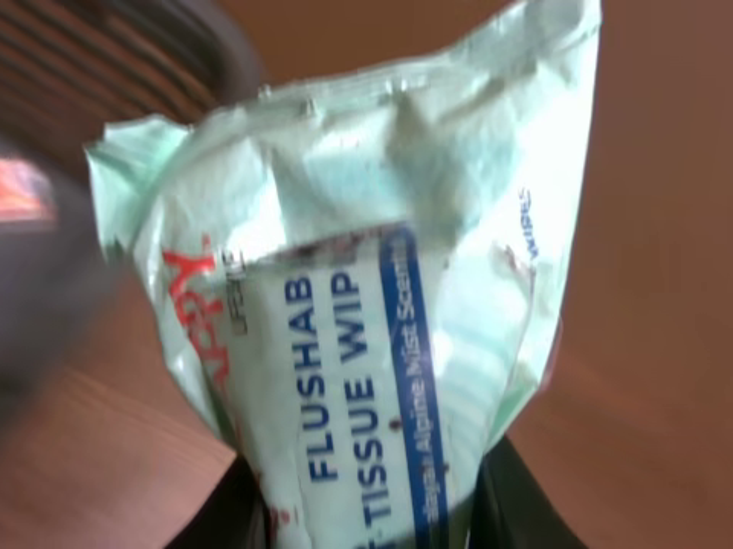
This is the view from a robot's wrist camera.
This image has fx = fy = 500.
What's the camera depth reading for the point at column 410, row 500? Roughly is fine. Answer in a sentence.
Answer:
The point at column 410, row 500 sits 6 centimetres from the camera.
Along the viewing direction, how far away is the point at column 228, row 415? Roughly is fine. Answer in a sentence.
Answer:
The camera's distance to the point at column 228, row 415 comes out to 7 centimetres.
I need the actual distance from the point at column 385, row 508 to the point at column 254, row 281, not the on-screen one. Roughly is fine. Answer in a sentence.
Answer:
The distance of the point at column 385, row 508 from the point at column 254, row 281 is about 3 centimetres.
Work out how far the point at column 174, row 403 is from the point at column 410, row 500. Roughly is fine. Answer in a sentence.
Answer:
The point at column 174, row 403 and the point at column 410, row 500 sit about 47 centimetres from each other.
Which is nearer in depth, the point at column 174, row 403 or the point at column 269, row 324? Answer in a sentence.
Answer:
Measured from the camera, the closer of the point at column 174, row 403 and the point at column 269, row 324 is the point at column 269, row 324.
